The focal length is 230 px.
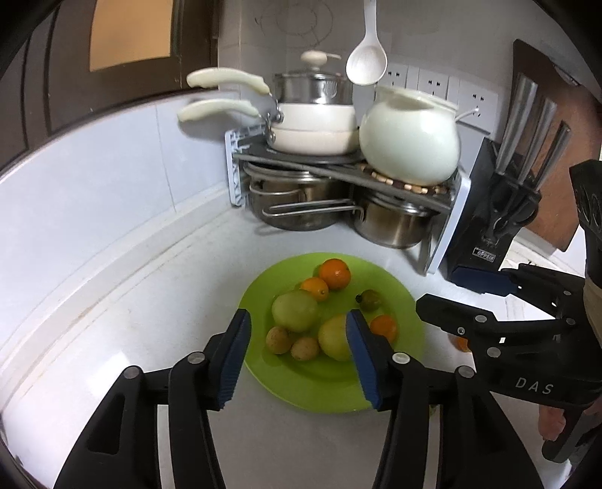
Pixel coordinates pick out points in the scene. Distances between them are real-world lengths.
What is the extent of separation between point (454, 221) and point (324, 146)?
0.22 m

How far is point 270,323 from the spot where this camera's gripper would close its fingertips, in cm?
13.7

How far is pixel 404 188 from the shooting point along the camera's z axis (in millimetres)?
281

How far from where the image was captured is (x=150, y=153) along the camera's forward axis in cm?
28.2

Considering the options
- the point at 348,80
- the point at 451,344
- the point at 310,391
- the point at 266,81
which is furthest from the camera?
the point at 266,81

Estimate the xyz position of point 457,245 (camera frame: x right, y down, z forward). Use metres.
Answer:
(0.259, -0.017, 0.312)

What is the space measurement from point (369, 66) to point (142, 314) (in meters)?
0.51

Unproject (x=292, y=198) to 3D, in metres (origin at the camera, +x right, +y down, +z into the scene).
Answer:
(-0.009, -0.090, 0.358)

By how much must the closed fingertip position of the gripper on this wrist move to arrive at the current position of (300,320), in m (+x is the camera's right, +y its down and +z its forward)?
(0.002, 0.031, 0.098)

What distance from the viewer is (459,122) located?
31.9 cm

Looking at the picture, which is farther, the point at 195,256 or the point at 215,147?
the point at 215,147

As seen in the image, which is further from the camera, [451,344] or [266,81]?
[266,81]

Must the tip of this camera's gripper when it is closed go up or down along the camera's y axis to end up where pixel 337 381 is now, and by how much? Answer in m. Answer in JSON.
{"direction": "down", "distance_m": 0.091}

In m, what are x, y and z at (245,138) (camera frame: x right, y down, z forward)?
(-0.101, -0.223, 0.396)

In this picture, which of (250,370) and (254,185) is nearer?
(250,370)

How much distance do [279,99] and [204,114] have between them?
125mm

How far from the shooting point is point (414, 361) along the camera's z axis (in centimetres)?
7.2

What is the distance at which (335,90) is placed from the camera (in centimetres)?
29.9

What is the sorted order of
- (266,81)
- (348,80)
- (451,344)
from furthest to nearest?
1. (266,81)
2. (348,80)
3. (451,344)

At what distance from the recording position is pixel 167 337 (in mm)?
239

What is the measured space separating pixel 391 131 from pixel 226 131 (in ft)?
1.02

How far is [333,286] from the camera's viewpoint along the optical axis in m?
0.29

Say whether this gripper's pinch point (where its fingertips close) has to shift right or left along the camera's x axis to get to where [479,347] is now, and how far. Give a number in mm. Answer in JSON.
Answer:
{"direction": "right", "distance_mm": 85}

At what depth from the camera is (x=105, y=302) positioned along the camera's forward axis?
26.5 cm

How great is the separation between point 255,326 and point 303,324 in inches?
2.21

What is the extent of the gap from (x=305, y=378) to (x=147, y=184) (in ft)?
1.17

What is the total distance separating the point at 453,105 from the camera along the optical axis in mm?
199
